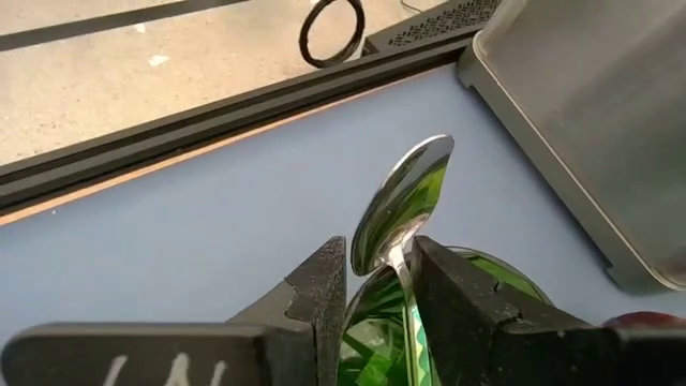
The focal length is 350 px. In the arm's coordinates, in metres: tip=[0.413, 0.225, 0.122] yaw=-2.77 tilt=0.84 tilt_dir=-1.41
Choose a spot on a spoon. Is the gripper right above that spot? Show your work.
Spoon: pixel (405, 204)
Spot straight below the gripper: (371, 263)
Gap right in the picture ≈ 0.008 m
Gap up in the picture ≈ 0.017 m
Picture right, in the arm's axes = (cos(yaw), sin(yaw)) = (cos(-2.77), sin(-2.77)) = (-0.932, -0.363)
Picture up, in the arm's axes = (-sin(yaw), cos(yaw)) = (0.363, -0.932)
Move = gap right * picture right + gap up * picture up = 0.008 * (-0.932, -0.363) + 0.017 * (0.363, -0.932) = (-0.001, -0.019) m
New position = tip + move = (0.413, 0.225) + (-0.001, -0.019) = (0.412, 0.206) m
Length of the move = sqrt((-0.001)^2 + (-0.019)^2) = 0.019 m
Lined up (within 0.02 m)? 0.019 < 0.02, so yes
